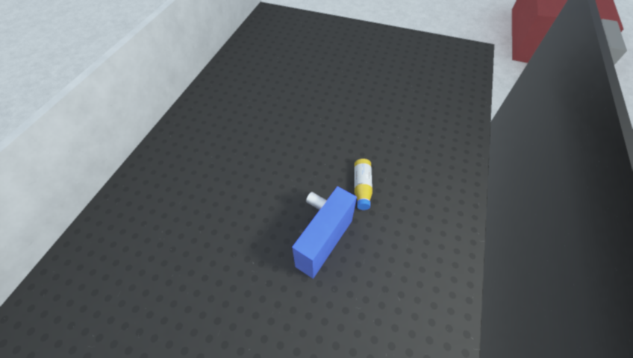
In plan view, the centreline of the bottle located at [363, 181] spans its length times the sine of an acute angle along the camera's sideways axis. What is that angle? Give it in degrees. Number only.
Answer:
3
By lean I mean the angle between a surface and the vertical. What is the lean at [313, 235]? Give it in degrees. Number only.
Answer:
90
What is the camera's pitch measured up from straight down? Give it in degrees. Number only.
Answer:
34
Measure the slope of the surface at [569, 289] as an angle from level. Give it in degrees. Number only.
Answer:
90
